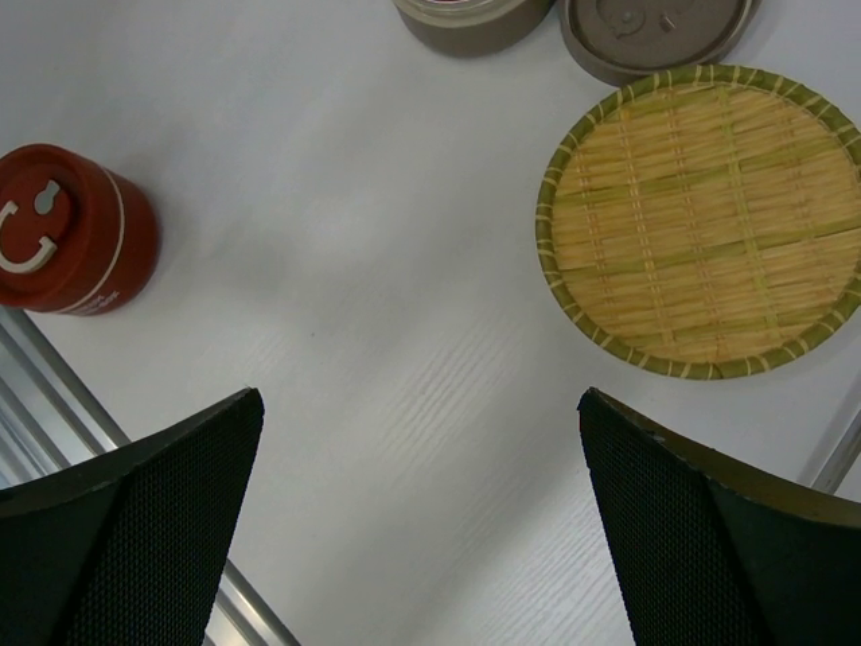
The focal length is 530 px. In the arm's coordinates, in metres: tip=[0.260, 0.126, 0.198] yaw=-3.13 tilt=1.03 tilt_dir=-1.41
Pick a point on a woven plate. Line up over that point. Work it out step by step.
Woven plate: pixel (697, 216)
Going straight down, the gripper lands at: (490, 400)
Gap right in the image ≈ 0.122 m
Gap up in the image ≈ 0.106 m
Image right, in the arm's axes = (cos(yaw), sin(yaw)) = (cos(-3.13), sin(-3.13)) = (-1.000, -0.012)
Image up, in the arm's axes = (-sin(yaw), cos(yaw)) = (0.012, -1.000)
Move = gap right · image right + gap up · image up = 0.122 · (-1.000, -0.012) + 0.106 · (0.012, -1.000) = (-0.121, -0.107) m
Target = tip + move = (0.260, 0.126) + (-0.121, -0.107) = (0.139, 0.019) m
Length of the move = √((-0.121)² + (-0.107)²) = 0.162 m
Lined up to begin with (within 0.02 m)? 0.162 ≥ 0.02, so no
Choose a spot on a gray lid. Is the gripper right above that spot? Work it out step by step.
Gray lid: pixel (623, 41)
Going straight down, the gripper lands at: (490, 400)
Gap right in the image ≈ 0.088 m
Gap up in the image ≈ 0.222 m
Image right, in the arm's axes = (cos(yaw), sin(yaw)) = (cos(-3.13), sin(-3.13)) = (-1.000, -0.012)
Image up, in the arm's axes = (-sin(yaw), cos(yaw)) = (0.012, -1.000)
Move = gap right · image right + gap up · image up = 0.088 · (-1.000, -0.012) + 0.222 · (0.012, -1.000) = (-0.085, -0.223) m
Target = tip + move = (0.260, 0.126) + (-0.085, -0.223) = (0.175, -0.097) m
Length of the move = √((-0.085)² + (-0.223)²) = 0.239 m
Lined up (within 0.02 m)? 0.239 ≥ 0.02, so no
